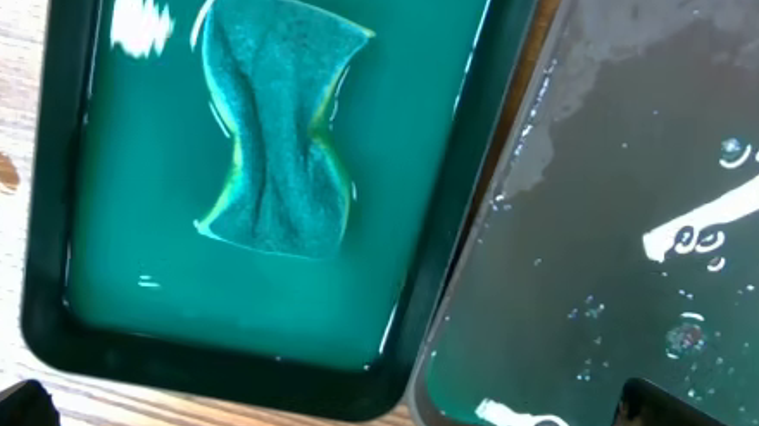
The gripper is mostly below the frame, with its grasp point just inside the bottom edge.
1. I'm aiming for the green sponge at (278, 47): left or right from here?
Left.
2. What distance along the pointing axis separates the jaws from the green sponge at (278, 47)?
6 inches.
